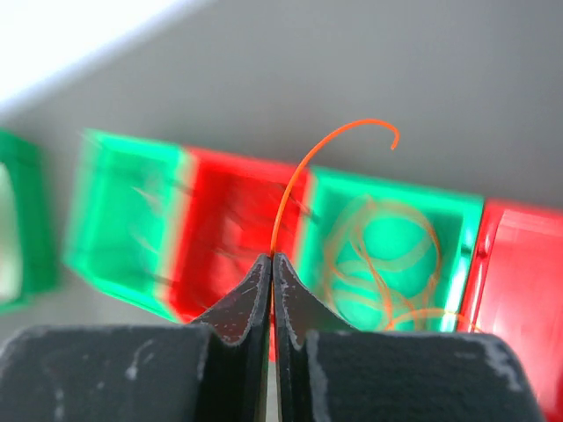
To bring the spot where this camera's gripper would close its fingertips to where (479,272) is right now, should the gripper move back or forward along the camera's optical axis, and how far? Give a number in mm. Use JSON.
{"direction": "forward", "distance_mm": 86}

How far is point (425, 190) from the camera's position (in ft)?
1.064

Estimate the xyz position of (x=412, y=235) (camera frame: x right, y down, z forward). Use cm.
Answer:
(12.2, 2.0, 32.1)

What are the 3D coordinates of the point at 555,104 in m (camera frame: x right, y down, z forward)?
(0.235, -0.094, 0.292)

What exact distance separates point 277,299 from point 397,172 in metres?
0.273

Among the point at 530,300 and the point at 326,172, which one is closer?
the point at 530,300

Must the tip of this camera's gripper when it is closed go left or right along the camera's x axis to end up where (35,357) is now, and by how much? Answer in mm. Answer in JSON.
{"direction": "left", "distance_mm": 19}

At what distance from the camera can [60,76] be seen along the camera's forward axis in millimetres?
517

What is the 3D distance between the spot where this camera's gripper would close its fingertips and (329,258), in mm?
196

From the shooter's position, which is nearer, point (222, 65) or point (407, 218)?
point (407, 218)

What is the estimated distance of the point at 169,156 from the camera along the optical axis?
1.099ft

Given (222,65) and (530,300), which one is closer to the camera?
(530,300)

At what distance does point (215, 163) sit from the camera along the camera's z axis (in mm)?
316

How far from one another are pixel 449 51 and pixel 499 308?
240mm

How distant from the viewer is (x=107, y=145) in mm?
363

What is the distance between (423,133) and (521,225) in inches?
4.61

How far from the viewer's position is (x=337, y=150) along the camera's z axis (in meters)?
0.357

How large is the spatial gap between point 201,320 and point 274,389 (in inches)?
1.51

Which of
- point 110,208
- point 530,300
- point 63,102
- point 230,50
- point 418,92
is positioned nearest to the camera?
point 530,300

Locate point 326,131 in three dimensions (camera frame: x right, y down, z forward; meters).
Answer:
(0.048, -0.087, 0.362)

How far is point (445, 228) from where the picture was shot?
303 mm

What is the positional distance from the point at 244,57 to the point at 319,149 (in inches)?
5.85

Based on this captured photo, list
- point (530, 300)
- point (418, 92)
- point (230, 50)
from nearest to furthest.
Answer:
point (530, 300), point (418, 92), point (230, 50)

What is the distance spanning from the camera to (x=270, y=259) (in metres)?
0.134

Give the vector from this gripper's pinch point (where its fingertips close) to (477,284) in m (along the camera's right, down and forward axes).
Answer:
(0.138, 0.028, 0.086)

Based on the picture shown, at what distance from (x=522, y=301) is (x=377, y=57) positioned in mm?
263

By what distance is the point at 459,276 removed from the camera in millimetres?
239
